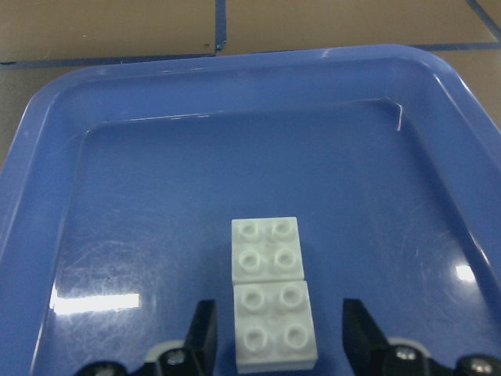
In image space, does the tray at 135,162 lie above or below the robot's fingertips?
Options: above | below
above
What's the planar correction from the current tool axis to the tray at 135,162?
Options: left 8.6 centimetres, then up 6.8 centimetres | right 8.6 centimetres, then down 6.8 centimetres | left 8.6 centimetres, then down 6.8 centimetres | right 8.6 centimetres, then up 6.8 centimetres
left 8.6 centimetres, then up 6.8 centimetres
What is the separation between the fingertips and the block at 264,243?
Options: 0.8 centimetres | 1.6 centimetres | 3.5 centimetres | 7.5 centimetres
3.5 centimetres
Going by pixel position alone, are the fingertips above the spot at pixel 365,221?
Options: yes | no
no
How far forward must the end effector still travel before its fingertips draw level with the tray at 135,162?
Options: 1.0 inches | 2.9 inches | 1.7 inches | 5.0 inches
2.9 inches
